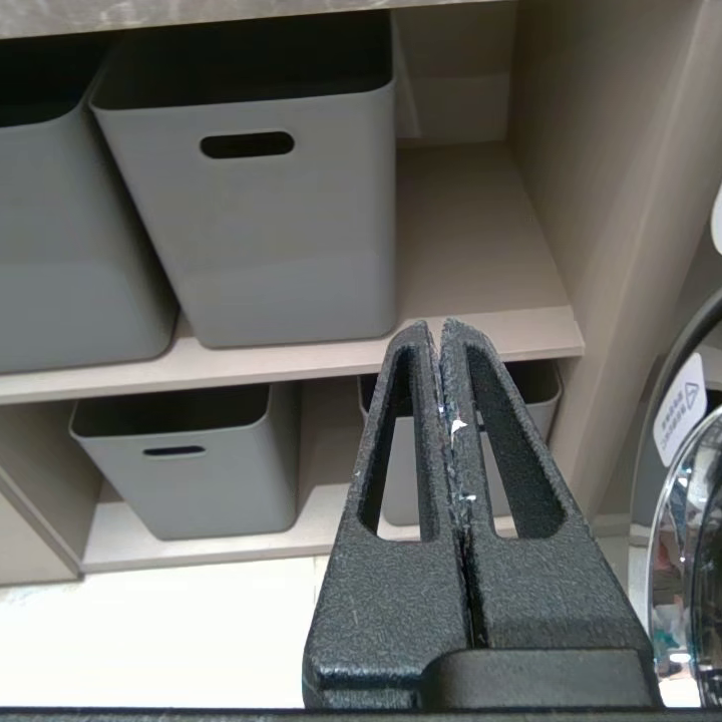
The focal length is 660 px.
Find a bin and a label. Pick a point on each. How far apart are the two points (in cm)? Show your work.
Bin: pixel (281, 232), depth ~ 61.0 cm
Label: pixel (682, 409), depth ~ 48.6 cm
Difference across the image ~ 35.5 cm
Depth difference = 61.0 - 48.6 = 12.4 cm
Total distance = sqrt(difference across the image**2 + depth difference**2) = sqrt(35.5**2 + 12.4**2) = 37.6 cm
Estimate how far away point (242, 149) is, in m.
0.56
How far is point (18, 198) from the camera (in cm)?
55.2
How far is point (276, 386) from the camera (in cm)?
87.6
